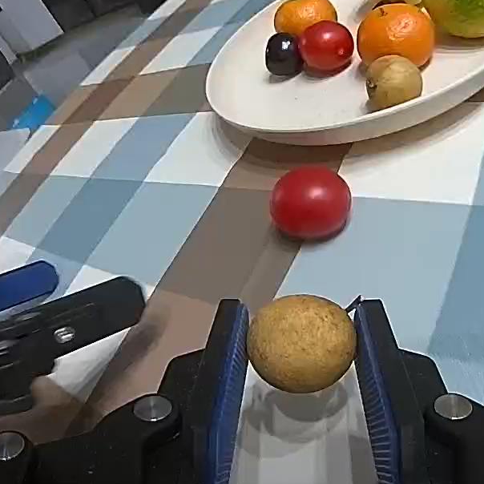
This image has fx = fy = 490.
(1) I'm wondering whether the tomato located at (308, 199) is less wide than 1.4 centimeters. True or false?
Solution: False
(2) Which of the plate or the speckled tan fruit is the shorter distance from the camera?
Solution: The speckled tan fruit
